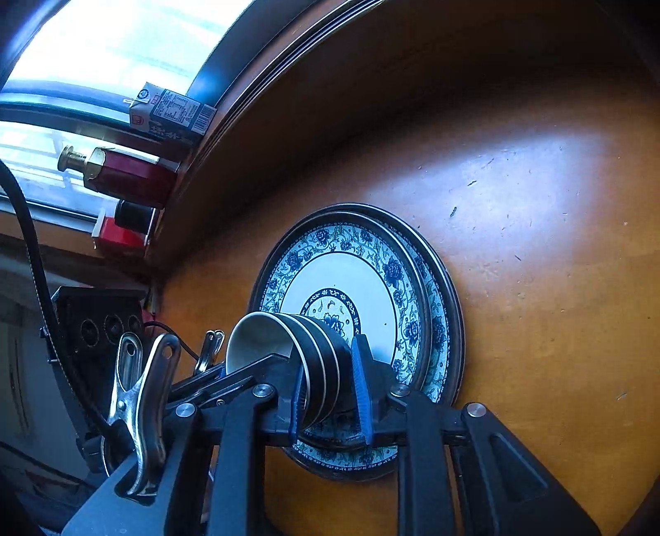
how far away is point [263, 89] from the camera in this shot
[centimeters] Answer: About 13.8 cm
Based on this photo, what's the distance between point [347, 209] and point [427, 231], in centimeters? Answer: About 4.8 cm
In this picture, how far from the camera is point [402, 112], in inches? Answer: About 6.0 in
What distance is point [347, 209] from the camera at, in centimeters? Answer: About 14.2 cm
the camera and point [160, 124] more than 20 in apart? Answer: No
